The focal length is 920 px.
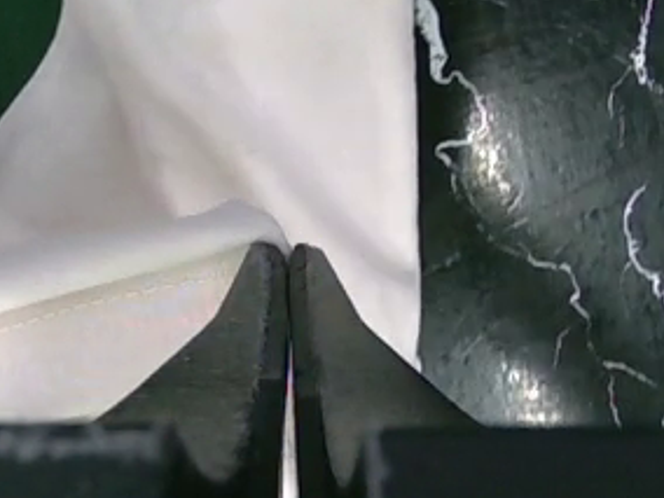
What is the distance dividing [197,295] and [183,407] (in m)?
0.078

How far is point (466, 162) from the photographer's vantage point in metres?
0.279

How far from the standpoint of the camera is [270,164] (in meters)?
0.258

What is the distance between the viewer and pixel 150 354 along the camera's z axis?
17.2 centimetres

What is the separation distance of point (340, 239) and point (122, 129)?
0.231 ft

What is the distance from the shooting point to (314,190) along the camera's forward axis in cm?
26.3

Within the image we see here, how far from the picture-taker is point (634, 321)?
0.941 ft

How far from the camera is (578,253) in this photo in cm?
28.3

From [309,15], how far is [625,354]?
0.142 m

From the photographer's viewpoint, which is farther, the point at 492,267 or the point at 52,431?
the point at 492,267

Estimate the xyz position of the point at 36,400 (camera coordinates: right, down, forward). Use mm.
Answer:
(-60, 30, 186)

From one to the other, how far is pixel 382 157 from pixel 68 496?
23.7cm

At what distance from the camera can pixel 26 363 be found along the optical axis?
178mm

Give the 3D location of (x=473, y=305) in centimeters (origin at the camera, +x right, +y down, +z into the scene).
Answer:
(4.4, 1.7, 29.0)

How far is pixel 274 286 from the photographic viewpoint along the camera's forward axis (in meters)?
0.126

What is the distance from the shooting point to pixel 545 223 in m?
0.281

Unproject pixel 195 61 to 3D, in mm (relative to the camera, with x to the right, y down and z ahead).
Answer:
(-38, -52, 251)

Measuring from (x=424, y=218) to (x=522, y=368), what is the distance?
5.7 centimetres

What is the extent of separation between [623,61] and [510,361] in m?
0.098
